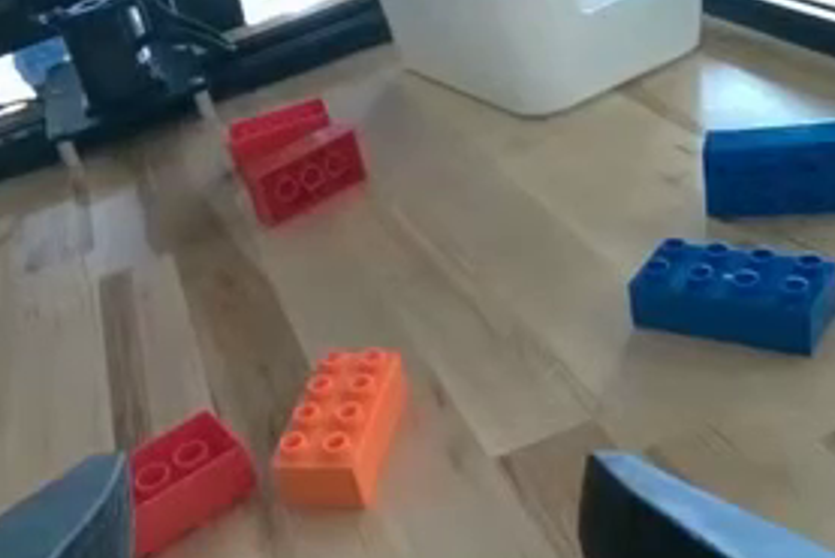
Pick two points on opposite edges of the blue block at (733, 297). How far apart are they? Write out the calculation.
Actual size ≈ 3.3 cm
Edges: (728, 338), (741, 248)
Size in pixels = √((741 - 728)² + (338 - 248)²) = 91 px
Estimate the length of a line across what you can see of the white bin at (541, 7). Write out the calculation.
Actual size ≈ 19.7 cm
Edges: (381, 1), (700, 1)
Size in pixels = 700 - 381 = 319 px
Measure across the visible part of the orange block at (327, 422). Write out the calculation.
Actual size ≈ 3.7 cm
Edges: (292, 411), (390, 442)
Size in pixels = √((390 - 292)² + (442 - 411)²) = 103 px
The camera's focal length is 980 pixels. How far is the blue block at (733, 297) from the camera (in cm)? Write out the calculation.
Distance = focal length · actual size / size in pixels = 980 · 3.3 / 91 = 35.5 cm
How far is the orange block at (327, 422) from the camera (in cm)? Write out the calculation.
Distance = focal length · actual size / size in pixels = 980 · 3.7 / 103 = 35.2 cm
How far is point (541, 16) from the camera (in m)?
0.51
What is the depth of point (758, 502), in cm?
28.9
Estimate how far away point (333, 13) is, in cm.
77.7
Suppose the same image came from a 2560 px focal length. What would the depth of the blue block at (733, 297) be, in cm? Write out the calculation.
Distance = focal length · actual size / size in pixels = 2560 · 3.3 / 91 = 92.8 cm
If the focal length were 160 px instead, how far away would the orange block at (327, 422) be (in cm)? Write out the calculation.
Distance = focal length · actual size / size in pixels = 160 · 3.7 / 103 = 5.7 cm
